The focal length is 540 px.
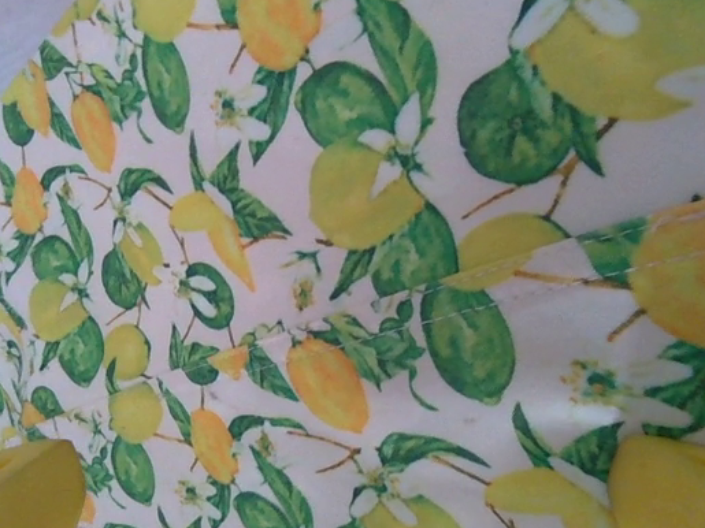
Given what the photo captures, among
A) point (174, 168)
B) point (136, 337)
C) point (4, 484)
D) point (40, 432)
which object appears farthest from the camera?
point (40, 432)

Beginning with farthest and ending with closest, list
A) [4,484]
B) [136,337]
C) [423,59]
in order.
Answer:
[136,337]
[423,59]
[4,484]

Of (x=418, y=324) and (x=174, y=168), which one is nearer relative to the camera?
(x=418, y=324)

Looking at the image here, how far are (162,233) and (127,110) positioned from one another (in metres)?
0.04

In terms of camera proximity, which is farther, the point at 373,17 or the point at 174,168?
the point at 174,168

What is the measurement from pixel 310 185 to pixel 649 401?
7.7 cm

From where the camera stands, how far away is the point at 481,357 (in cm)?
10.4

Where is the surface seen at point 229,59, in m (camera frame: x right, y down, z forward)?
(-0.029, -0.048, 0.124)

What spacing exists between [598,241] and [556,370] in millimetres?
25

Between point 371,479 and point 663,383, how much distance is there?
0.07 metres

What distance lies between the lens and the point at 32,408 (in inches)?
9.25

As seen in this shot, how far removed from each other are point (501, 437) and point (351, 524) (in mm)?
52

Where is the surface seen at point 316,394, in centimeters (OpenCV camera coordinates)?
(-0.9, 3.2, 13.1)

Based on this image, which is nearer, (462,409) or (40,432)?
(462,409)

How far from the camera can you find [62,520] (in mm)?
87

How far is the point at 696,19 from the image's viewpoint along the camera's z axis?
0.07m

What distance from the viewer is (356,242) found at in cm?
11.5

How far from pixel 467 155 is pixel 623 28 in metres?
0.03

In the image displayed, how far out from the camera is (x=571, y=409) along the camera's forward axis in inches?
3.81

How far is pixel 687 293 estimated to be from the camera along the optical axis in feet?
0.27

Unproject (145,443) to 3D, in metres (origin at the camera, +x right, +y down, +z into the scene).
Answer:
(-0.071, 0.062, 0.182)

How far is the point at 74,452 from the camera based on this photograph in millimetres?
89

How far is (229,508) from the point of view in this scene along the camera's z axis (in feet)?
0.53
